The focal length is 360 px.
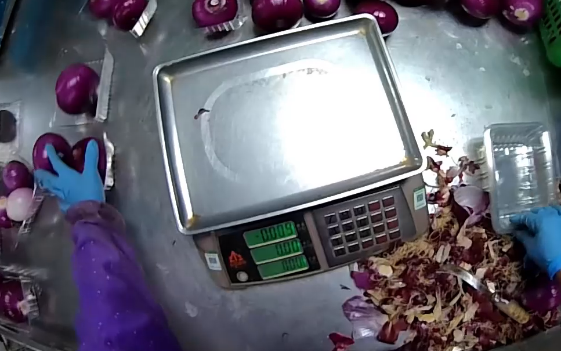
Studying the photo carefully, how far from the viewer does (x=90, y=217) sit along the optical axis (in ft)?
1.449

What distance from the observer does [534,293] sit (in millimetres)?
475

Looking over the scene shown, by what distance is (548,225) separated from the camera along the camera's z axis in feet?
1.298

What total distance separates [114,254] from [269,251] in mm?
219

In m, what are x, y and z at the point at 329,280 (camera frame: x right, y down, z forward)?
(0.071, 0.169, 0.550)

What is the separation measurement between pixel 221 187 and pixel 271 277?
161mm

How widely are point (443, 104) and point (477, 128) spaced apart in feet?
0.254

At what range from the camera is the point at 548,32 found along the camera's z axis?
526 mm

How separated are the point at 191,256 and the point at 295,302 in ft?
0.600

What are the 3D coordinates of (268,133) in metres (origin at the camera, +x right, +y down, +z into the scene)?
(-0.016, -0.056, 0.473)

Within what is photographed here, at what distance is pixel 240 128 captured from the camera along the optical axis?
1.568 ft

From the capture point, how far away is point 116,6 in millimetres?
576

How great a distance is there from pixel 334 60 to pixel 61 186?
0.476 m

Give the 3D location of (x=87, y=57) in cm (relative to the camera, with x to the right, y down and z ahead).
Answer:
(-42.3, -22.0, 65.3)

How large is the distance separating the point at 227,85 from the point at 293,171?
0.151 m

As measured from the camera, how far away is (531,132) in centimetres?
52.9

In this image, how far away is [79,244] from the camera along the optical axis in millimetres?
433

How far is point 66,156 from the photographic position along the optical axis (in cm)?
51.9
